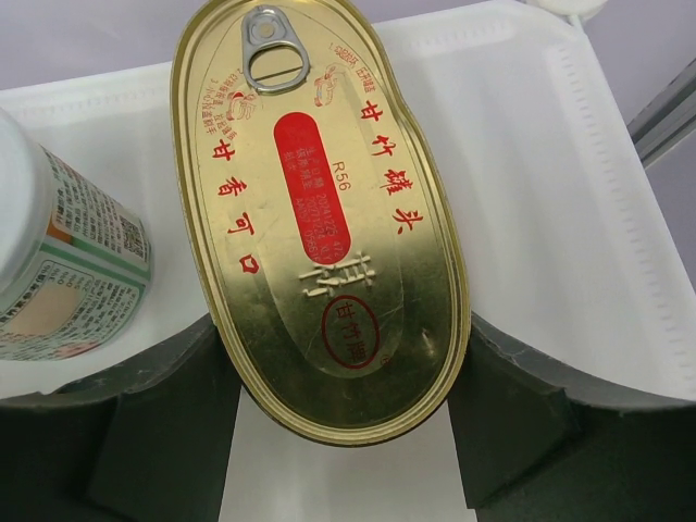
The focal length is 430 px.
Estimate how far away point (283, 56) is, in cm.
12.7
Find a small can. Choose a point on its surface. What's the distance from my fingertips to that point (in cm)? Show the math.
Where the fingertips would meet: pixel (342, 310), depth ≈ 14.9 cm
Small can: pixel (322, 233), depth ≈ 12.1 cm
Ahead = object depth - fingertip depth = 12.1 - 14.9 = -2.8 cm
Right of the fingertips ≈ -0.5 cm
Down from the fingertips ≈ -2.5 cm
Distance = √(ahead² + right² + down²) = √((-2.8)² + (-0.5)² + (-2.5)²) = 3.8 cm
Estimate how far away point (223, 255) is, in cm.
12.1
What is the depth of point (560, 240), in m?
0.153
